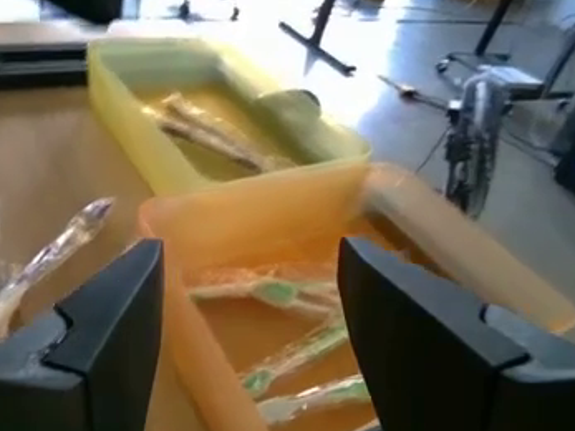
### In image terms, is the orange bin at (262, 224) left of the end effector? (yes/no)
no

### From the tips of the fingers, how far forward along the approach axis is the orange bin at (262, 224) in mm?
287 mm

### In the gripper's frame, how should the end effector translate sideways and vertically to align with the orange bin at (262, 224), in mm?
31 mm right / 140 mm down

